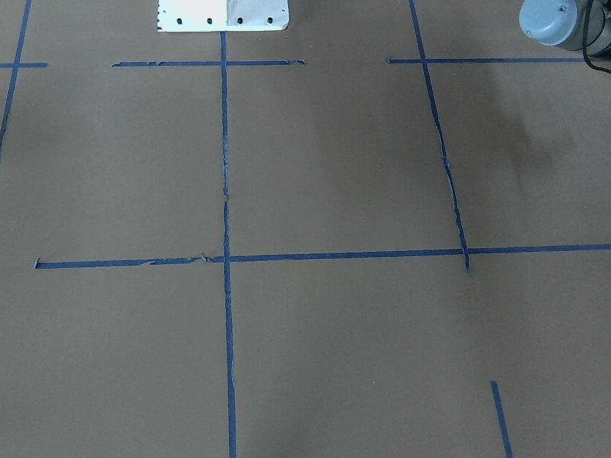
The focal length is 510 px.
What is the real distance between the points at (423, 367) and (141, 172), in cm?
55.9
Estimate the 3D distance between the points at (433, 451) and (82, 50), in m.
0.92
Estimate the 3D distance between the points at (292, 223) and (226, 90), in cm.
29.2
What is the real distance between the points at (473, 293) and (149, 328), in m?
0.52
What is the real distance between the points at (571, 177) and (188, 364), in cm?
74.6
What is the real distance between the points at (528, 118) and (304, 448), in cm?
72.3
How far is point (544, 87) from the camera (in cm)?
101.2
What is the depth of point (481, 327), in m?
0.81
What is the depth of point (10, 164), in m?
0.89
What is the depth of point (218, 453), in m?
0.72
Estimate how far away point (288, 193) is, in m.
0.89
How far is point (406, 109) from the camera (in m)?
0.97
